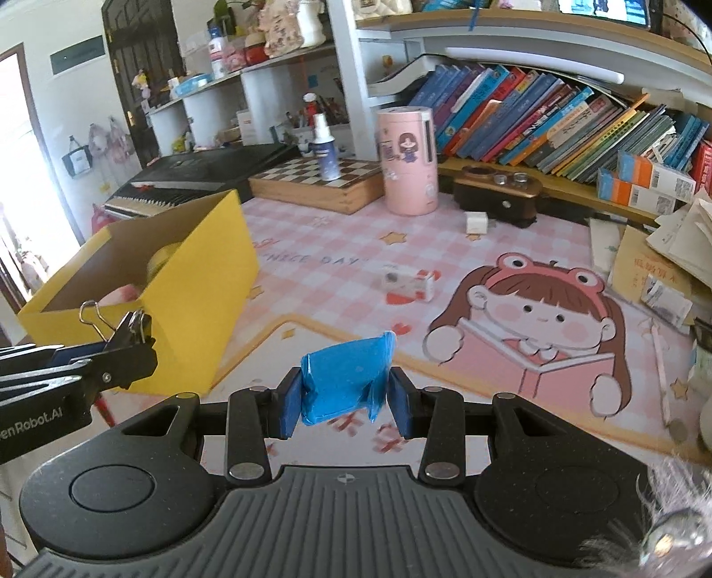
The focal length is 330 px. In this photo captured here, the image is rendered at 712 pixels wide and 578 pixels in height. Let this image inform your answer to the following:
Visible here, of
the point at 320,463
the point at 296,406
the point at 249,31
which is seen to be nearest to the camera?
the point at 296,406

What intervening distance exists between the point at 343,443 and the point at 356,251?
266 mm

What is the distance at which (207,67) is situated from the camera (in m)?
1.091

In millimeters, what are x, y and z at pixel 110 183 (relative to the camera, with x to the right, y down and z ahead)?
(-1803, -869, 2006)

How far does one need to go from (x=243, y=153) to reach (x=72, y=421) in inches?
34.74

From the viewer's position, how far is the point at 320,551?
3.8 cm

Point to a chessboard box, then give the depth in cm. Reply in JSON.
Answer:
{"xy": [312, 182], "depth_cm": 55.6}

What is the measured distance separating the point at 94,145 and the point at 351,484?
2.800 metres

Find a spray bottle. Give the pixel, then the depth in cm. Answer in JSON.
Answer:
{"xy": [324, 154], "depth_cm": 51.6}

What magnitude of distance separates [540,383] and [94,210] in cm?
280.3

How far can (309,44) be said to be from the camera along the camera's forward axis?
52.0 centimetres

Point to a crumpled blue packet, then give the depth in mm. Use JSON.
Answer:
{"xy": [349, 378], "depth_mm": 129}

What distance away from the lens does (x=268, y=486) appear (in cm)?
5.2

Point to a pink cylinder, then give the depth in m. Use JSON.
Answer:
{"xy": [405, 160], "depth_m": 0.444}

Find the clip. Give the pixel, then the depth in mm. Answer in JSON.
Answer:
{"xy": [129, 329], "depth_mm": 163}

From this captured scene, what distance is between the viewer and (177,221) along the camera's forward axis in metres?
0.395

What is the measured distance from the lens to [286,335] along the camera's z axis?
1.093 ft

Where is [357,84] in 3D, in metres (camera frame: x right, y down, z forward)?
(0.025, -0.392, 0.529)

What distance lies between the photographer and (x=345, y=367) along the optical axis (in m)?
0.133

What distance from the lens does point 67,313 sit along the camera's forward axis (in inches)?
8.66

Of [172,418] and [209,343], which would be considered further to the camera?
[209,343]

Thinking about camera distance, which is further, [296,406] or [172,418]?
[296,406]

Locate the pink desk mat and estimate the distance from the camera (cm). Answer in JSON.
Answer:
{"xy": [338, 262], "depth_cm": 42.5}
